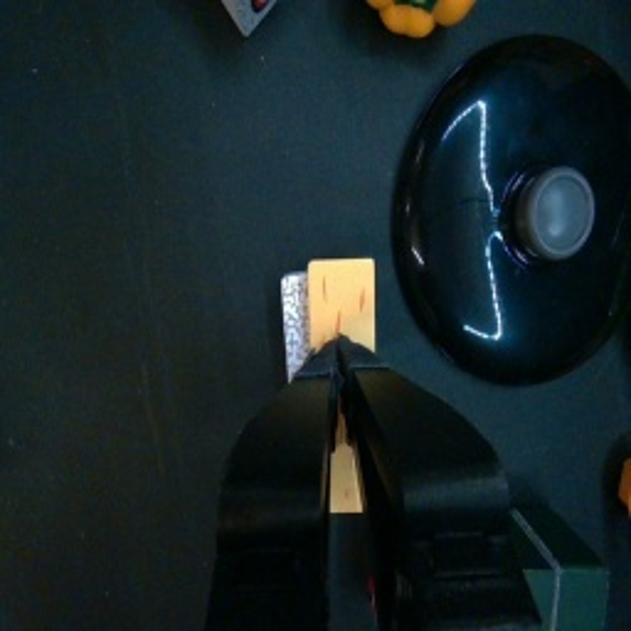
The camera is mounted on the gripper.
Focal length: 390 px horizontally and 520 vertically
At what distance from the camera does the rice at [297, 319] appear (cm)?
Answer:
15.8
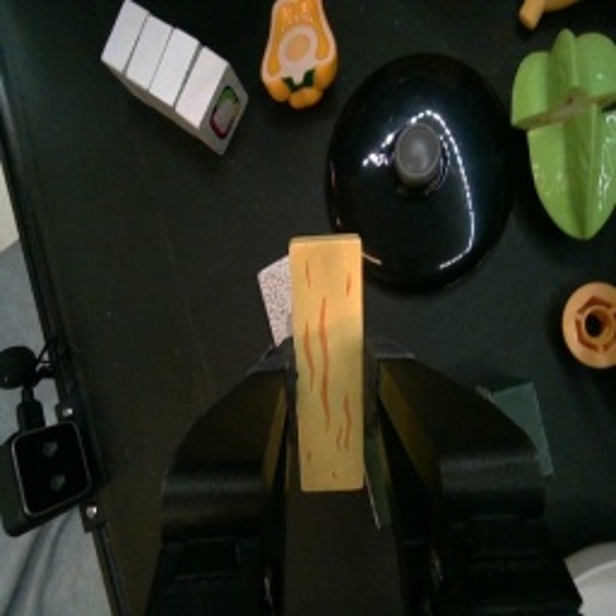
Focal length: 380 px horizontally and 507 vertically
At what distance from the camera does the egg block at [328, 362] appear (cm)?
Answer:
12.8
